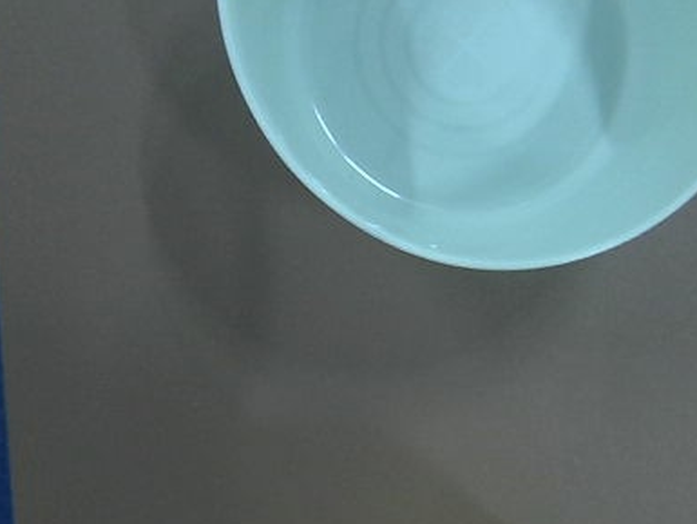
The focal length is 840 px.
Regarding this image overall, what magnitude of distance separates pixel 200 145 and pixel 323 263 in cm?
4.4

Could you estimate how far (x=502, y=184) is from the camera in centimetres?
22.3

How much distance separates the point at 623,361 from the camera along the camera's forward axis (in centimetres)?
22.6

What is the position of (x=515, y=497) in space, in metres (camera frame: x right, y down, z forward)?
(0.045, 0.063, 0.222)

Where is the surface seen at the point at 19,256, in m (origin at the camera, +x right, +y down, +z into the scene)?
(-0.084, -0.001, 0.216)

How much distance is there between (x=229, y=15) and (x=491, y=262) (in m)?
0.074

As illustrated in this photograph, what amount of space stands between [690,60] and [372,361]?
107 millimetres

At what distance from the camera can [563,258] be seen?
0.179 meters

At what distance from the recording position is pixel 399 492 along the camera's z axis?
0.220 m

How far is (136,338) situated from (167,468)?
35 millimetres

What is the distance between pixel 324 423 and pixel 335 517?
2.5 centimetres

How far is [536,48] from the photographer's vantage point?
22.5cm

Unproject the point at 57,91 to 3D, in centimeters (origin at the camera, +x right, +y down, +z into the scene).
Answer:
(-7.4, -4.3, 21.9)

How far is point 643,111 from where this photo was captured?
0.215 m

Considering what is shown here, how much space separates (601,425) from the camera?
22.5 cm

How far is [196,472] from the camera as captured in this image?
0.217 meters

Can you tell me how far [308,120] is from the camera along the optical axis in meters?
0.218

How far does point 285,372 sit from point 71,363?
0.180 feet
